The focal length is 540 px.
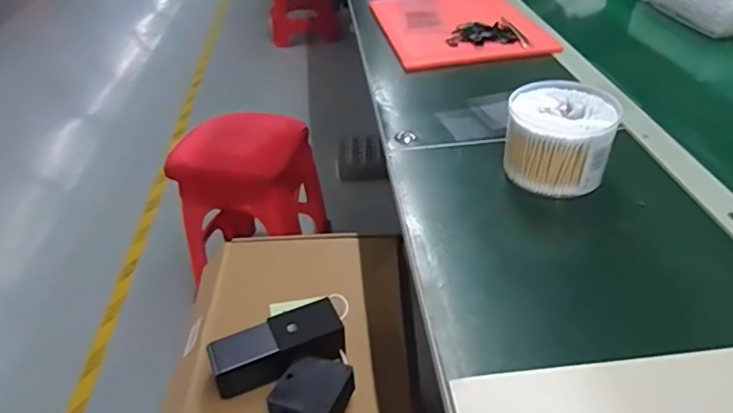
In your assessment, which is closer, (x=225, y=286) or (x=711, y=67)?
(x=225, y=286)

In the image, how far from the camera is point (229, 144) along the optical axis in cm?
123.2

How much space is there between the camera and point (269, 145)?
124.7 centimetres

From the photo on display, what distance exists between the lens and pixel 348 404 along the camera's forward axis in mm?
605

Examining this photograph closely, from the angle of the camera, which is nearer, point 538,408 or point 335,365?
point 538,408

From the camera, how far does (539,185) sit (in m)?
0.56

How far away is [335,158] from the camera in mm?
1937

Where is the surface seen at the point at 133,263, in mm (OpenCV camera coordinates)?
(-692, 168, 1601)

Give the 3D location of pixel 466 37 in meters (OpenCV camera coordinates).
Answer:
(0.167, -0.281, 0.897)

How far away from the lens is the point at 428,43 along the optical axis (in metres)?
0.89

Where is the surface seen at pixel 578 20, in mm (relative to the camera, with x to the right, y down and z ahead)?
(509, -446, 1292)

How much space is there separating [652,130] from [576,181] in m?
0.18

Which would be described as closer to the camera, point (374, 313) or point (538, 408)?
point (538, 408)

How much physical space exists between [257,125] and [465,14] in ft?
1.89

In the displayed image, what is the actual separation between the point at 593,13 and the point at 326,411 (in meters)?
1.14

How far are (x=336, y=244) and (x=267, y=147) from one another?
51.1 cm

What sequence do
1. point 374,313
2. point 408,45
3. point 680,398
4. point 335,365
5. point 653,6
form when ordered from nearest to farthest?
point 680,398
point 335,365
point 374,313
point 408,45
point 653,6

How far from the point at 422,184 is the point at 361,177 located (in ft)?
3.99

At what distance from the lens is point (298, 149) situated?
127.2 cm

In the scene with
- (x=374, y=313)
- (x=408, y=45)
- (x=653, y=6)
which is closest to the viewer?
(x=374, y=313)

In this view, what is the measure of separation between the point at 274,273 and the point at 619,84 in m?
0.98

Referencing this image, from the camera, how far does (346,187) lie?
74.54 inches

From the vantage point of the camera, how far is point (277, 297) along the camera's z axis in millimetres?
760
